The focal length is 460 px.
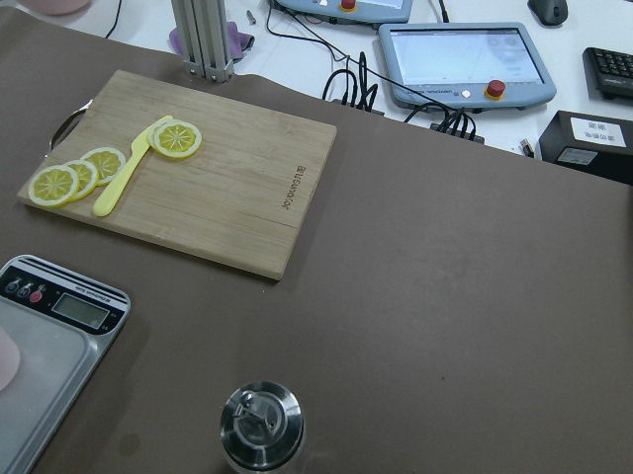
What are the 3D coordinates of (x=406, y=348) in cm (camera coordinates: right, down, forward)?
(9.3, 11.9, 48.3)

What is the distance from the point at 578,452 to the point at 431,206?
0.997 ft

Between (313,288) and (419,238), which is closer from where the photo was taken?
(313,288)

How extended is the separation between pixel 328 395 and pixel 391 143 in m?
0.35

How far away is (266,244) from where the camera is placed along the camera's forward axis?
1.709ft

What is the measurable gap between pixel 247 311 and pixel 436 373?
8.21 inches

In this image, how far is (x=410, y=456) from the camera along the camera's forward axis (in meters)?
0.43

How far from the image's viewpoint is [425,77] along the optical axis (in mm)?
824

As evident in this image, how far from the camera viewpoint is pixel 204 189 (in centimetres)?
55.5

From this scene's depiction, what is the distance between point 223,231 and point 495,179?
1.190 feet

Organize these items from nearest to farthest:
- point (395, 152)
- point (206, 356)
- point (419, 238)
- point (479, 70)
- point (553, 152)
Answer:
point (206, 356)
point (419, 238)
point (395, 152)
point (553, 152)
point (479, 70)

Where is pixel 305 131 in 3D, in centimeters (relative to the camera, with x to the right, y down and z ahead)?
(-1.7, -13.9, 61.3)

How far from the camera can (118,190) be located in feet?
1.77

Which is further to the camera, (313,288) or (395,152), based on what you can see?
(395,152)

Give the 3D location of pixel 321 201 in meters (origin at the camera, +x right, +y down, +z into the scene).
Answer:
(0.005, -0.042, 0.575)

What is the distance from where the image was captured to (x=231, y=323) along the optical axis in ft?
1.60

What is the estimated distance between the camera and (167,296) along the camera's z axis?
0.50 metres

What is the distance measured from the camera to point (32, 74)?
26.08 inches

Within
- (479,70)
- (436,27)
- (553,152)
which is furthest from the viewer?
(436,27)

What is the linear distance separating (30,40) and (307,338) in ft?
2.08

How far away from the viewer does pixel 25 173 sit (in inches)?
22.52

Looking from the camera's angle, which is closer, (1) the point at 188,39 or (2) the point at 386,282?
(2) the point at 386,282

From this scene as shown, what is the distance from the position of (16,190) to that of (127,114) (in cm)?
16.5
